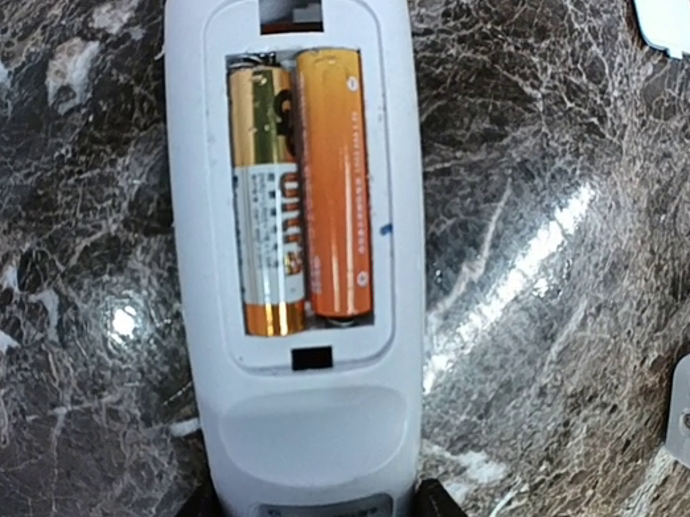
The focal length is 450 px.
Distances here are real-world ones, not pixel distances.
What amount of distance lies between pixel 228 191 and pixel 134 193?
30mm

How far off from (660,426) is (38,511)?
7.30 inches

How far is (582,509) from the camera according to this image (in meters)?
0.114

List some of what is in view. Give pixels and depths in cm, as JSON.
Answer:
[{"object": "marble table", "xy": [29, 343], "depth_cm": 8.4}, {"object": "white remote control", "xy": [294, 447], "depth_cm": 7.3}]

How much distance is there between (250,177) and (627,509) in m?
0.157

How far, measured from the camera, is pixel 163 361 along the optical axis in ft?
0.293

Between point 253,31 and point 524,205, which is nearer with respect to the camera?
point 253,31

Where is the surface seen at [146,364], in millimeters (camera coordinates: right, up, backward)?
(-42, -23, -89)

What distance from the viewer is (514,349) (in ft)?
0.332

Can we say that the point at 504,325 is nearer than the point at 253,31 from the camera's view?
No

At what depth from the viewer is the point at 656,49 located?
0.098 m

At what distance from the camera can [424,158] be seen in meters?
0.092

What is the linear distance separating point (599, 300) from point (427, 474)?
0.061 metres

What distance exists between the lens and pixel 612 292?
4.09 inches

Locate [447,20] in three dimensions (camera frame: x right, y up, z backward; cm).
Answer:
(2.3, 5.2, -8.9)

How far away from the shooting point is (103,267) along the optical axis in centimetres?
8.5

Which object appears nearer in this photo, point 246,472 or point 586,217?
point 246,472

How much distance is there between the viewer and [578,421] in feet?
0.353
